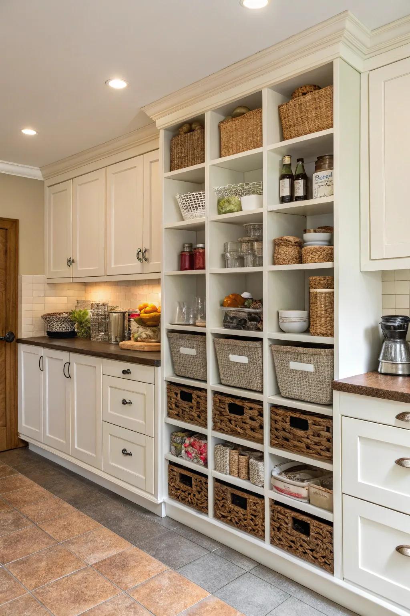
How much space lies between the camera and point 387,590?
1903 mm

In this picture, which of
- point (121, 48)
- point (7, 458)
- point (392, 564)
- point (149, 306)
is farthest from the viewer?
point (7, 458)

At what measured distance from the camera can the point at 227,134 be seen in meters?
2.56

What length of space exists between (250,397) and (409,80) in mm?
1605

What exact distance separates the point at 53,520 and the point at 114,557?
606mm

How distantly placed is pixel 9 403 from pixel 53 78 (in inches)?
111

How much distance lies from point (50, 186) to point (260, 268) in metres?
2.76

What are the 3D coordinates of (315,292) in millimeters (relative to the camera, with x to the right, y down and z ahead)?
(497, -68, 2145)

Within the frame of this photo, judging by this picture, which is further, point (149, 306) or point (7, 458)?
point (7, 458)

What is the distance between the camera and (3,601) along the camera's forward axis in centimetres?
214

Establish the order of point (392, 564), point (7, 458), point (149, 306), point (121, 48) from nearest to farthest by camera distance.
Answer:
point (392, 564), point (121, 48), point (149, 306), point (7, 458)

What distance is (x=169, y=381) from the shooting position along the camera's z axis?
9.50 feet

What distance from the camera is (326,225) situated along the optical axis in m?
2.49

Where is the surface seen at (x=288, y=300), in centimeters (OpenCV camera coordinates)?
(43, -4, 246)

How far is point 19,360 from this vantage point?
166 inches

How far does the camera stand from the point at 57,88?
8.74 ft

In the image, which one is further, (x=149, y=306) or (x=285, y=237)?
(x=149, y=306)

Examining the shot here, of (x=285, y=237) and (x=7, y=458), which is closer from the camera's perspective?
(x=285, y=237)

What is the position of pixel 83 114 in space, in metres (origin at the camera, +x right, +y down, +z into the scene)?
(-0.78, -1.23, 3.04)

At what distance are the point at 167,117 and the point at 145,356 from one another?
1451 mm

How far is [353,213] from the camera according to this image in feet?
7.11

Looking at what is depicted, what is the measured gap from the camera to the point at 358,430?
198 centimetres

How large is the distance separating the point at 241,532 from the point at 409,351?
1.26 meters
